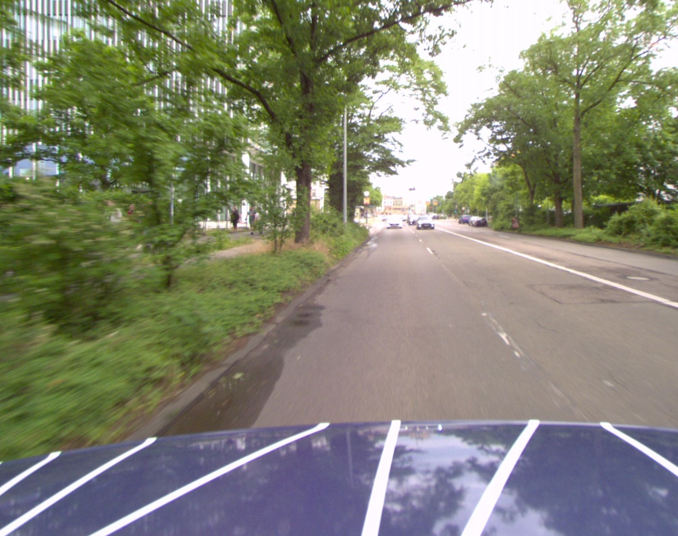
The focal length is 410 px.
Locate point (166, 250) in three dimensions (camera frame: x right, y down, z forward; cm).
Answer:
(-222, -26, 580)

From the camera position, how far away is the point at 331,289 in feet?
30.9

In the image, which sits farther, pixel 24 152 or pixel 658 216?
pixel 24 152

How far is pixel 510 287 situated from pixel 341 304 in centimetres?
346

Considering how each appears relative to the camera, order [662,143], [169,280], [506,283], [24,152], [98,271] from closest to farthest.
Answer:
[98,271], [169,280], [506,283], [24,152], [662,143]

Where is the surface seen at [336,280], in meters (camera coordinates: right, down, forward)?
(0.02, 0.29, 10.68)

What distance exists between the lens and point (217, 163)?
6.58 meters

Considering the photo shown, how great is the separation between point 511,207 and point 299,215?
35293 mm

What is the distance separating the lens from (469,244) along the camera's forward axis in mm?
18873

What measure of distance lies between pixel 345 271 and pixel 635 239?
14.2 meters

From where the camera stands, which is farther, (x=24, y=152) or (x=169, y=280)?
(x=24, y=152)

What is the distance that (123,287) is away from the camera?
4.75 m

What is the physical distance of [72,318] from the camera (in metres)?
5.09

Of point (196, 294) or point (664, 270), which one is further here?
point (664, 270)

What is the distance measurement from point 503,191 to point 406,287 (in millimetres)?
44347

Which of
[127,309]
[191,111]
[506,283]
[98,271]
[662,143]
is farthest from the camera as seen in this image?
[662,143]

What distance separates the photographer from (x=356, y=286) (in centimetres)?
966

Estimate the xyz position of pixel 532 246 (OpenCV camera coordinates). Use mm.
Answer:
(8918, -947, 17687)

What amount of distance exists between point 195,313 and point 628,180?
133ft

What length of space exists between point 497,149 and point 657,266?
23167 millimetres

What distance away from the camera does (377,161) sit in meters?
23.4

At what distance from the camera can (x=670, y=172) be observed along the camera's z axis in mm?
26189

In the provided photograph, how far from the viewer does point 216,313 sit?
5481mm
